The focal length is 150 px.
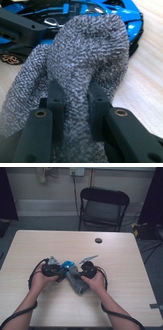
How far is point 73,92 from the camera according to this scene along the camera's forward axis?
75 mm

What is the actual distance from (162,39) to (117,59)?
3.00 inches

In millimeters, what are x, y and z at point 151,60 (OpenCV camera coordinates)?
(57, -18, 131)

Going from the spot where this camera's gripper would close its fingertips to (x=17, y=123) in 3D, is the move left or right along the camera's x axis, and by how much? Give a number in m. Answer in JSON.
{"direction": "left", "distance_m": 0.028}

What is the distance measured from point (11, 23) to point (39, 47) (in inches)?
1.01

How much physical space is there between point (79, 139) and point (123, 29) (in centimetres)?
5.9

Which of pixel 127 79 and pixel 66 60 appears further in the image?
pixel 127 79

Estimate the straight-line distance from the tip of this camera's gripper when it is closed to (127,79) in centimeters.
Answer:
4.8

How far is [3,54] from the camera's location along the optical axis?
0.432ft

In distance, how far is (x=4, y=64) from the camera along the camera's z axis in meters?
0.151

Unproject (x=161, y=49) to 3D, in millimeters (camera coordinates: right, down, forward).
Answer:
(66, -27, 134)

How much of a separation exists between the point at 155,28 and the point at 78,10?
71 mm

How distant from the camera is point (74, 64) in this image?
76mm

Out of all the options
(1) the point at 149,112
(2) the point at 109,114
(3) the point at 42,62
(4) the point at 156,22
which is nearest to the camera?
(2) the point at 109,114

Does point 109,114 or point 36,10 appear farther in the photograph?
point 36,10

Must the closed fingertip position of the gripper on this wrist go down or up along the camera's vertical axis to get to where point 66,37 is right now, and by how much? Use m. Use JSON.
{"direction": "up", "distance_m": 0.031}

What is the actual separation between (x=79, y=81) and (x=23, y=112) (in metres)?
0.039

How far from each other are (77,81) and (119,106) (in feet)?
0.185

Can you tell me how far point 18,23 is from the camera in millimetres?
99

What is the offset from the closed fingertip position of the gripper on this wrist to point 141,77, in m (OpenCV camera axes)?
(0.056, -0.010, 0.014)

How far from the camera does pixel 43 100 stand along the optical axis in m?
0.078

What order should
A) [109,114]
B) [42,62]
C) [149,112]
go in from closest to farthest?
[109,114] → [42,62] → [149,112]

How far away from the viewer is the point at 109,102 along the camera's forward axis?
0.070 metres

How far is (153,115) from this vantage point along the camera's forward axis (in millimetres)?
114

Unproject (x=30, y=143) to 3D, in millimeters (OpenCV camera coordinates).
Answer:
(-17, 21, 47)

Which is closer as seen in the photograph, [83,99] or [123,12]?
[83,99]

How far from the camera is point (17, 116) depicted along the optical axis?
0.082 meters
